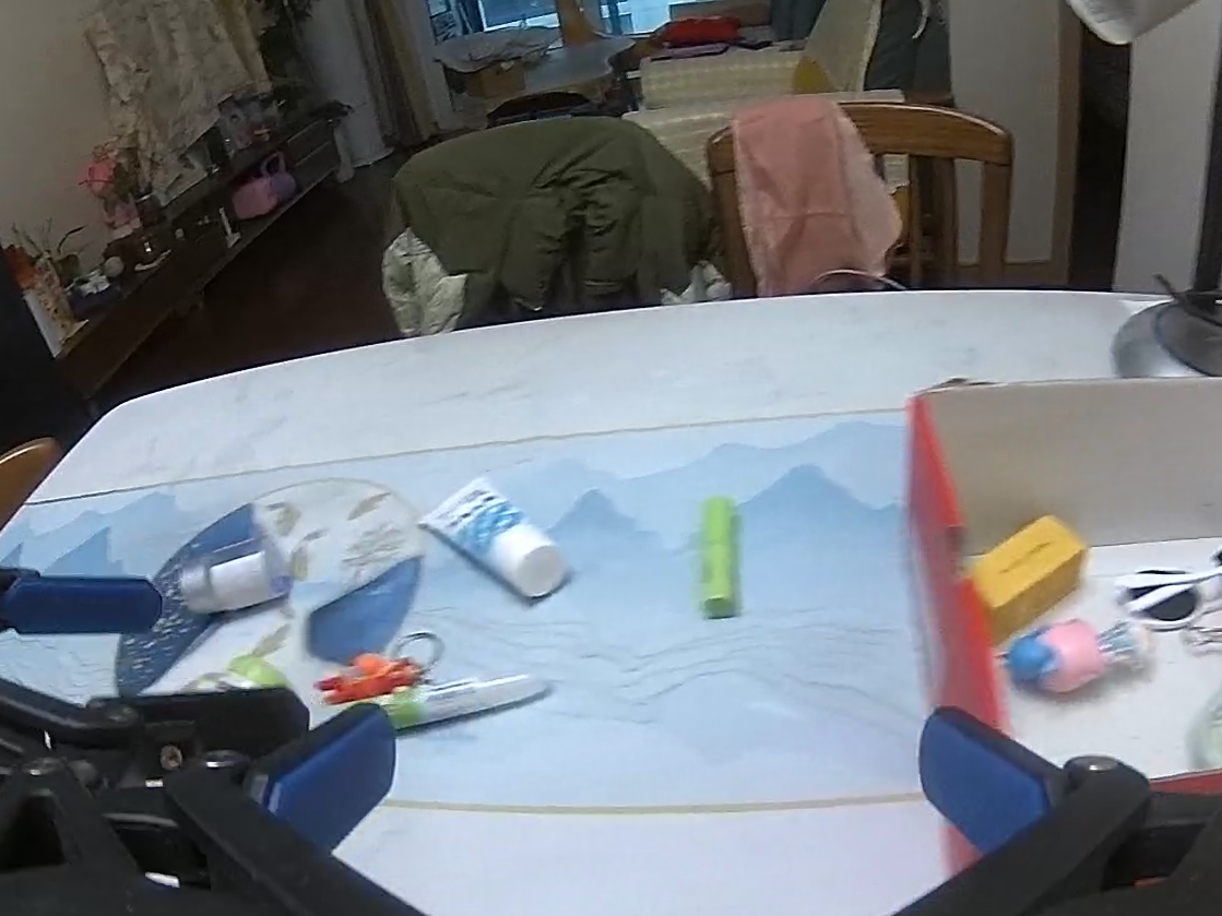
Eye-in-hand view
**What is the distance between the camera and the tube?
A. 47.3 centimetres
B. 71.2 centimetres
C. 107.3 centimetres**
A.

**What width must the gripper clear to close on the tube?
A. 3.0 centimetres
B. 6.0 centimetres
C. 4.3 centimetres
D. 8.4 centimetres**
C.

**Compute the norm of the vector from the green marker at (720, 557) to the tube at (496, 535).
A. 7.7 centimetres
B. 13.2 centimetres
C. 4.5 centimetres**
B.

